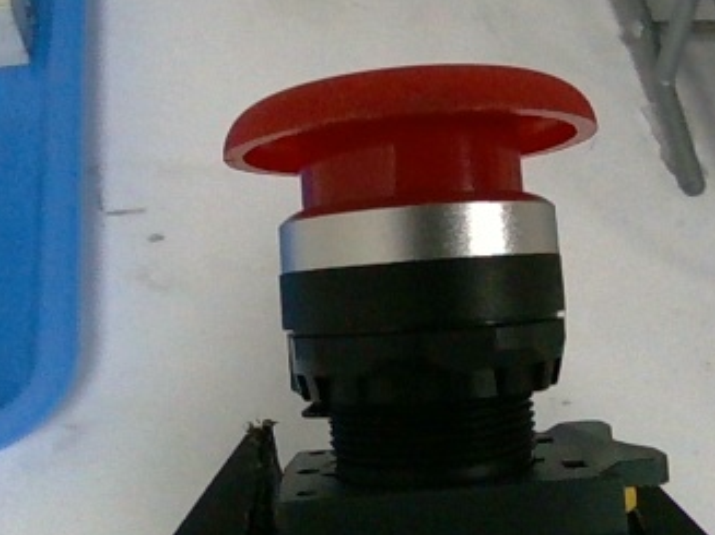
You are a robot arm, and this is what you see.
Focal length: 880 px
Depth reading at the spot at pixel (141, 315)?
1. 52.0 cm
2. 35.3 cm
3. 112.6 cm
4. 76.5 cm
2
distance from camera to the button at (418, 265)?
1. 11.1 cm
2. 15.6 cm
3. 7.9 cm
4. 5.6 cm
3
Compared to the spot at pixel (359, 143), how much farther from the lens is the spot at pixel (630, 160)?
1. 52.4 cm
2. 33.9 cm
3. 125.4 cm
4. 81.0 cm
2
Report the depth value at the spot at pixel (709, 531).
1. 55.1 cm
2. 33.3 cm
2
Let me know the depth of the spot at pixel (346, 125).
1. 7.8 cm
2. 3.6 cm
1
The spot at pixel (274, 134) and the spot at pixel (127, 267): which of them is farther from the lens?
1. the spot at pixel (127, 267)
2. the spot at pixel (274, 134)
1
